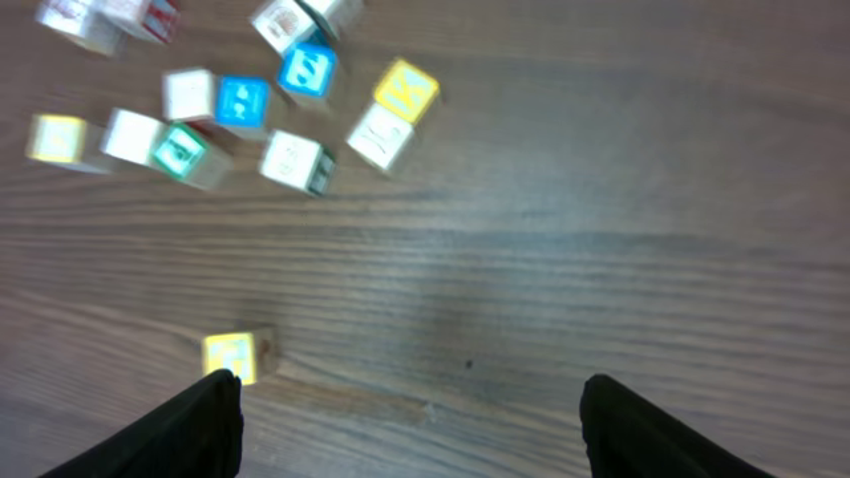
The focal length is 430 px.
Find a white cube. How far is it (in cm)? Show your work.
Pixel: (296, 165)
Edges: (265, 150), (331, 175)
Apparent size = √((331 - 265)² + (175 - 150)²) = 71 px
Physical size ≈ 4.3 cm
Depth = focal length · physical size / apparent size = 430 · 4.3 / 71 = 26.0 cm
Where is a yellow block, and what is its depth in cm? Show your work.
Pixel: (408, 88)
Edges: (384, 76), (429, 106)
Apparent size = √((429 - 384)² + (106 - 76)²) = 54 px
Physical size ≈ 3.4 cm
Depth = focal length · physical size / apparent size = 430 · 3.4 / 54 = 27.1 cm
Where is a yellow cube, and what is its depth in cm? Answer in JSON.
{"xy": [241, 352], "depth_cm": 25.1}
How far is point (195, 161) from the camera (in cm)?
26.8
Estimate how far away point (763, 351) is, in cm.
24.7
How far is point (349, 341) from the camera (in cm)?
27.5
